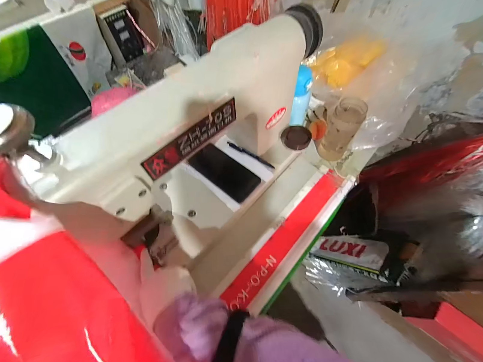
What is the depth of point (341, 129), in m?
0.488
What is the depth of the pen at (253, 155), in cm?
51.4
